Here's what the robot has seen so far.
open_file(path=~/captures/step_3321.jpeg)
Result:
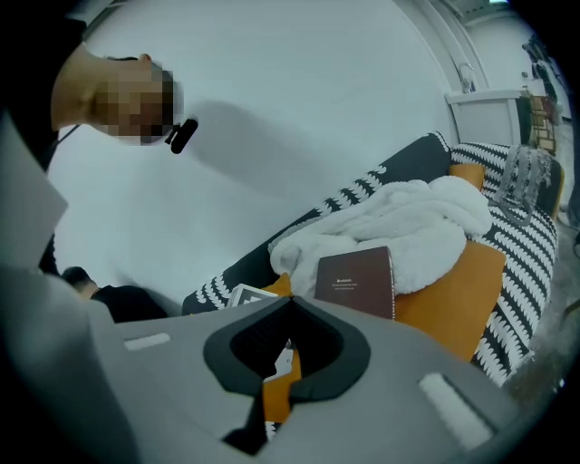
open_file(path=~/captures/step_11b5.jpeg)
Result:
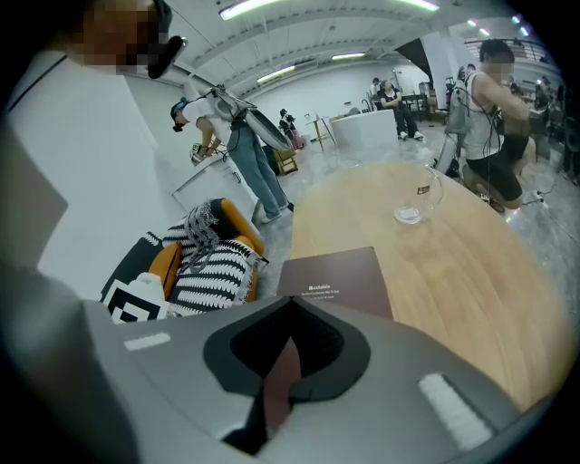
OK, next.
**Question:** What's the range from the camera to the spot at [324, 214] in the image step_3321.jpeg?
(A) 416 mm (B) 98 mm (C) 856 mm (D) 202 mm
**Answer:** (A)

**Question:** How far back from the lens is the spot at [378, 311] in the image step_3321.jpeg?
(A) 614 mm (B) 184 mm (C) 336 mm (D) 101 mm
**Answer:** (B)

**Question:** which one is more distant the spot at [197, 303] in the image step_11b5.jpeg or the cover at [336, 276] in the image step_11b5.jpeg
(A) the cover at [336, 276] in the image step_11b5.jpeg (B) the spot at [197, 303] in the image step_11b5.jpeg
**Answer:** (B)

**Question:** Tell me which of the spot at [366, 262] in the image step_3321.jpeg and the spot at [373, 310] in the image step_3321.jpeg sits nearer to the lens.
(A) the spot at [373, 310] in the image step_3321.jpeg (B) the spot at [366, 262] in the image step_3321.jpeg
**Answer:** (A)

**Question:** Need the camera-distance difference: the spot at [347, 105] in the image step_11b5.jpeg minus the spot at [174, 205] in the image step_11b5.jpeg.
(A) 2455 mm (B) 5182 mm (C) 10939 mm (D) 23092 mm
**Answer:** (A)

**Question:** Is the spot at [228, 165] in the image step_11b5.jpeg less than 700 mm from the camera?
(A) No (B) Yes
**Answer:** (A)

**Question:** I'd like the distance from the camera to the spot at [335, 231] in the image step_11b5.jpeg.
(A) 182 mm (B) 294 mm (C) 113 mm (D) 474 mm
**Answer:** (B)

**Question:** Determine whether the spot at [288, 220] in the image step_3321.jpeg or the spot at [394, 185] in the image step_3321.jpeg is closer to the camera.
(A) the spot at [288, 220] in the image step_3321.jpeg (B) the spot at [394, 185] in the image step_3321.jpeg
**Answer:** (B)

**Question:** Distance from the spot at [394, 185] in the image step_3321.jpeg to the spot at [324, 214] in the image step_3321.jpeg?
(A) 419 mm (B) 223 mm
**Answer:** (B)

